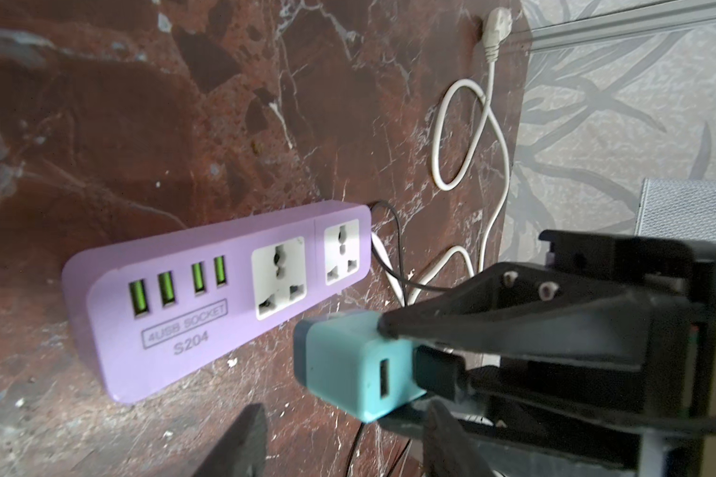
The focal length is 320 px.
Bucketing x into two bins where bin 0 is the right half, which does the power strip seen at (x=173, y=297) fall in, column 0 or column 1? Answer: column 1
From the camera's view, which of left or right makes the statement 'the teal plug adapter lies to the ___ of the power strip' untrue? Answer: left
